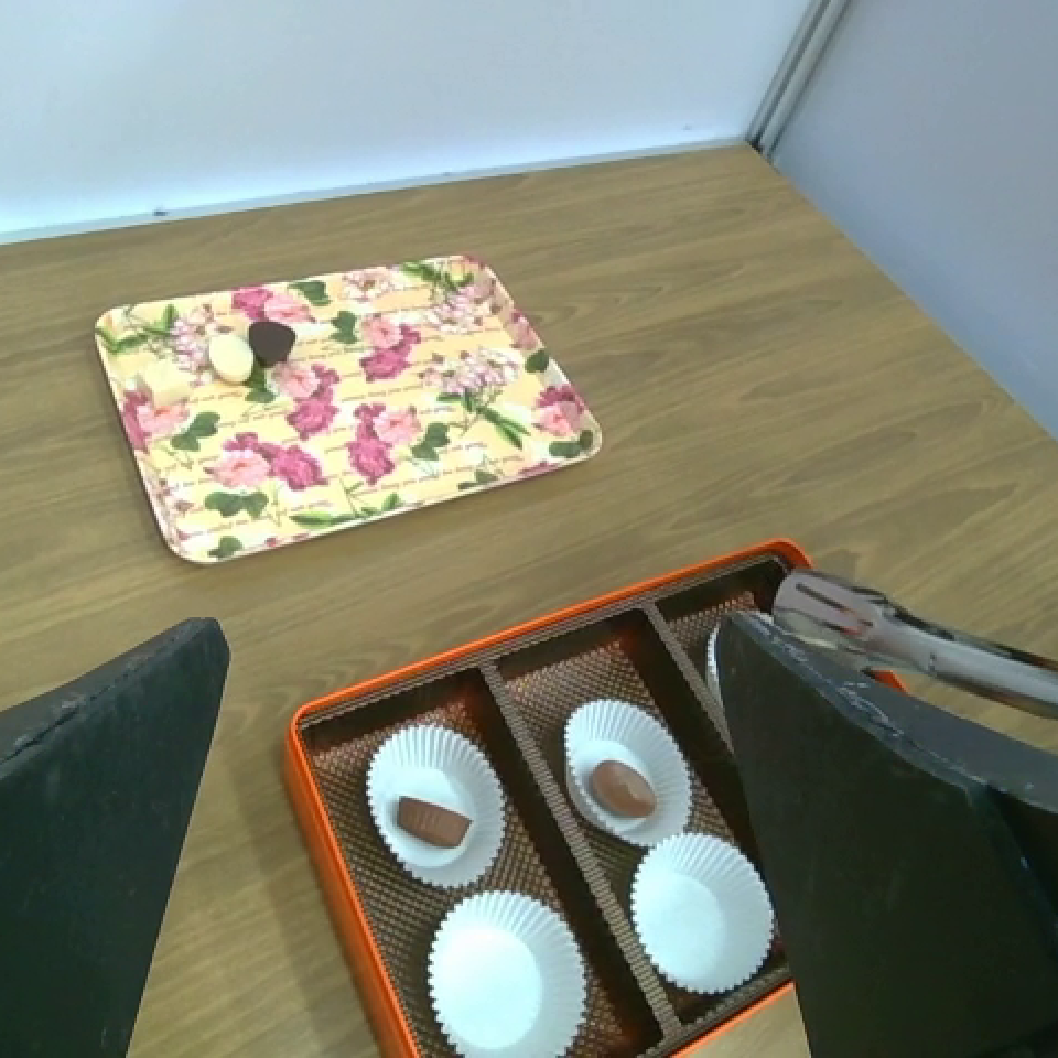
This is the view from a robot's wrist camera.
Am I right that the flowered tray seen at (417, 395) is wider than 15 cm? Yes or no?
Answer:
yes
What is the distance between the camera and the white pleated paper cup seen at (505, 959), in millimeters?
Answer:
About 389 mm from the camera.
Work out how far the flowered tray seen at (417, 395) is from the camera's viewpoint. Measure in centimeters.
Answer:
Roughly 59.6 cm.
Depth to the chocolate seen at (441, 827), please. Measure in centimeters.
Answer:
Close to 41.9 cm.
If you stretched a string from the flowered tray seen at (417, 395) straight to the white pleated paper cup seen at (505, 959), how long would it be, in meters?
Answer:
Somewhere around 0.360 m.
